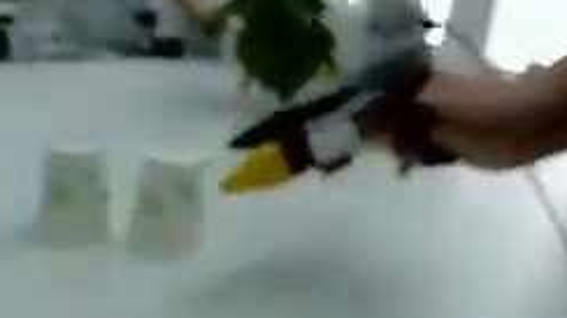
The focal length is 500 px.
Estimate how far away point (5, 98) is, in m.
0.807
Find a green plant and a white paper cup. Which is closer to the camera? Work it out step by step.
Green plant: pixel (284, 40), depth: about 80.8 cm
White paper cup: pixel (73, 191), depth: about 38.7 cm
Compare the depths: 38.7 < 80.8
Answer: white paper cup
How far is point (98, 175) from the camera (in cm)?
39.3
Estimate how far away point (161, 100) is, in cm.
93.6
